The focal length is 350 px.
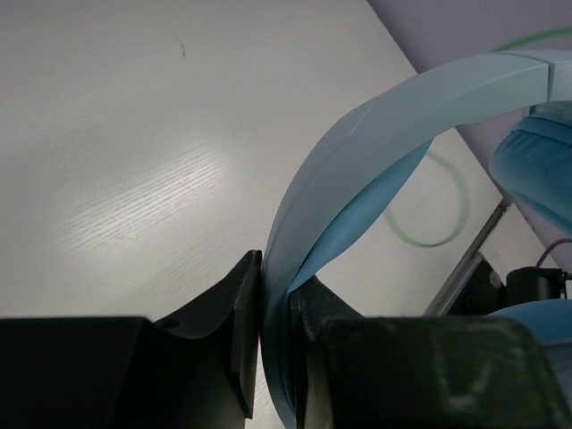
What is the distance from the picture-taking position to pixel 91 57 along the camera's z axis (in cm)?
40.8

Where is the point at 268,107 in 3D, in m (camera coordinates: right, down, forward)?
(-0.029, -0.163, 0.509)

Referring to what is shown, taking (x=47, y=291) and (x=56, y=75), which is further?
(x=56, y=75)

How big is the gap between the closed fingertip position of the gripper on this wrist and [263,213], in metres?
0.305

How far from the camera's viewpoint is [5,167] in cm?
33.4

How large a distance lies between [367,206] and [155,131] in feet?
1.231

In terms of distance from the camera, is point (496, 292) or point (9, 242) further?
point (496, 292)

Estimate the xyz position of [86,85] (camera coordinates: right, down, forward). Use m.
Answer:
(-0.231, -0.153, 0.395)

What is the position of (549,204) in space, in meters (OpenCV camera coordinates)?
(0.092, -0.005, 0.123)

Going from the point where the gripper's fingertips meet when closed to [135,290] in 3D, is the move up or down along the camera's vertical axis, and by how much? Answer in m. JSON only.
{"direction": "down", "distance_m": 0.056}

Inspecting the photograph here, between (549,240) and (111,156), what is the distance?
0.836 metres

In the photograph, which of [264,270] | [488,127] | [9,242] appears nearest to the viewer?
[264,270]

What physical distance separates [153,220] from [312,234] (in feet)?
1.063

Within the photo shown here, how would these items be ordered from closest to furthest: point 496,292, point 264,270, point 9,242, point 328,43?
point 264,270 < point 9,242 < point 496,292 < point 328,43

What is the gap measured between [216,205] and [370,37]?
1.622ft

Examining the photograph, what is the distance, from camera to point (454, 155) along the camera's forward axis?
699mm

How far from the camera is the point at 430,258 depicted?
1.884ft

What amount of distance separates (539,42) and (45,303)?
791 mm

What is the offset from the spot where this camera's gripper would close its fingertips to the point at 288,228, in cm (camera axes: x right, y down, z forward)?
(0.6, -1.4, -4.5)

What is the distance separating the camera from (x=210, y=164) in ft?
1.435

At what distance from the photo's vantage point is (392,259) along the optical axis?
534 millimetres

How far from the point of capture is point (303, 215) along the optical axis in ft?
0.328

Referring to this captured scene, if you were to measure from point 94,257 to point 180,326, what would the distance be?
32.4 cm

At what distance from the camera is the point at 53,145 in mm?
359

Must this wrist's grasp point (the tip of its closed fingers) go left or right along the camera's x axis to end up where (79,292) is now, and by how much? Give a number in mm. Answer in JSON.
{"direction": "left", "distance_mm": 194}

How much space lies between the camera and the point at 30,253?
0.322 meters

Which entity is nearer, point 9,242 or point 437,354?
point 437,354
